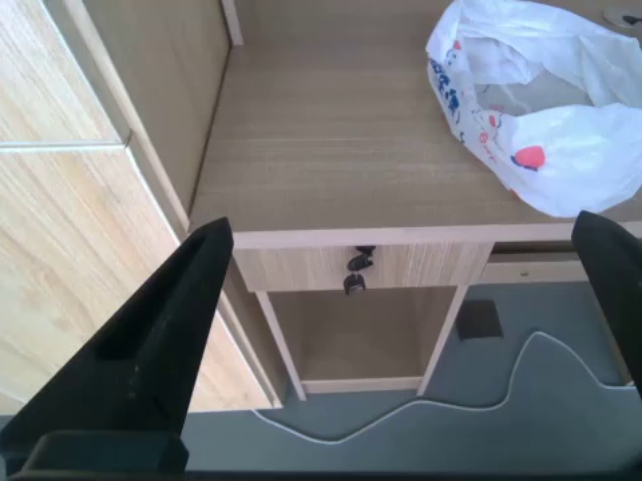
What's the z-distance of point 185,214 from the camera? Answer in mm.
448 mm
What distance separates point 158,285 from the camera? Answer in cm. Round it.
10 cm
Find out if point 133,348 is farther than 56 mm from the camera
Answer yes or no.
yes
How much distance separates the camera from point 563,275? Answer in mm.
553 mm
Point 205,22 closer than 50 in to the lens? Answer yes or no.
yes
